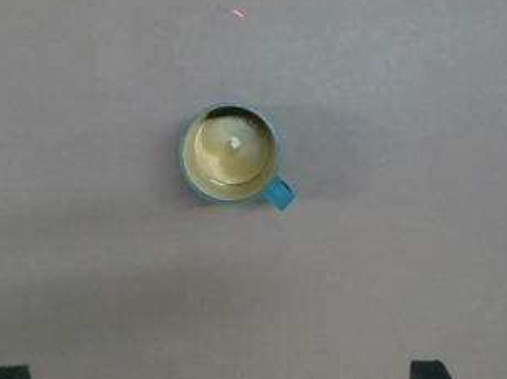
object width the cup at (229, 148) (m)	0.09
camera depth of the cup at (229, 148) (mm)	619
